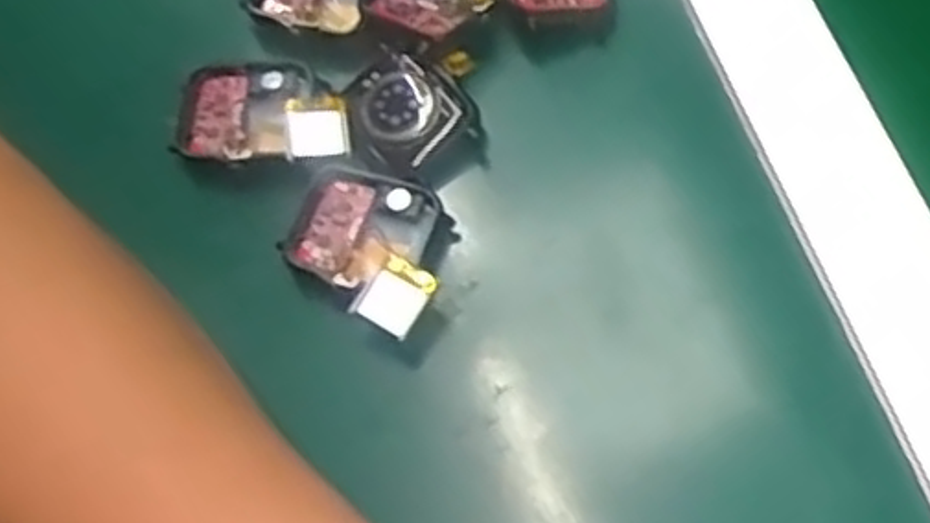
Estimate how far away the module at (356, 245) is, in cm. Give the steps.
Edge pixels: (304, 204), (439, 285)
Physical size: about 4.7 cm
Size in pixels = sqrt((439 - 304)^2 + (285 - 204)^2) = 157 px
Focal length: about 1110 px
Distance = focal length * physical size / size in pixels = 1110 * 4.7 / 157 = 33.2 cm
